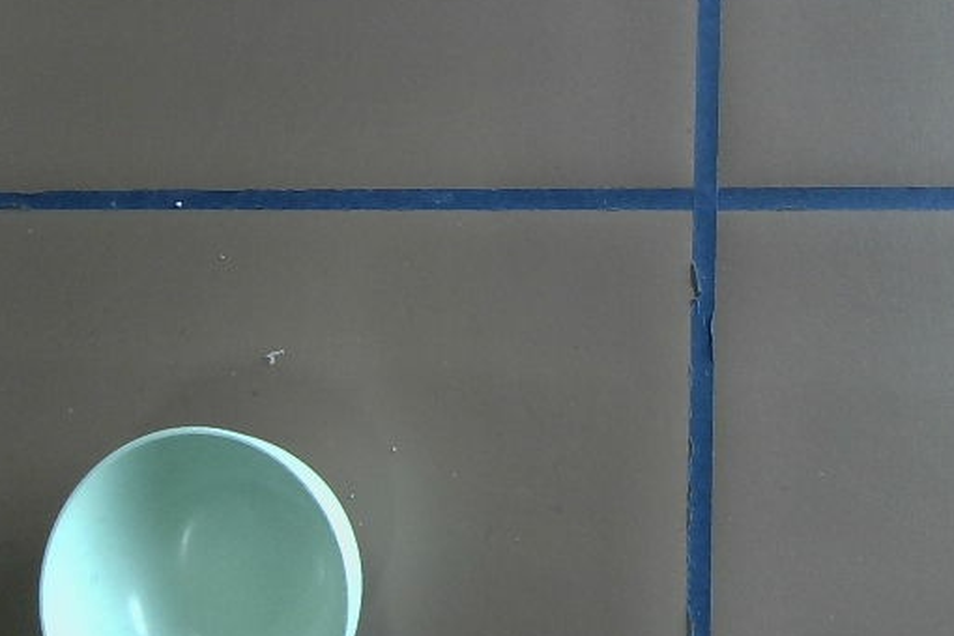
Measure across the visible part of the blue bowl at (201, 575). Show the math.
Actual size ≈ 13.6 cm
Edge pixels: (42, 580), (360, 580)
Size in the image = 360 - 42 = 318 px
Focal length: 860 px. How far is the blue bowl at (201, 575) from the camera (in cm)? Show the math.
Depth = focal length * actual size / size in the image = 860 * 13.6 / 318 = 36.8 cm
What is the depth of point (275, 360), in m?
0.410
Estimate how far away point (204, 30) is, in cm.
42.7
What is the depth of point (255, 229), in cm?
41.5
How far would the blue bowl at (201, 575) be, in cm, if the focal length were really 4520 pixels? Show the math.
Depth = focal length * actual size / size in the image = 4520 * 13.6 / 318 = 193.3 cm
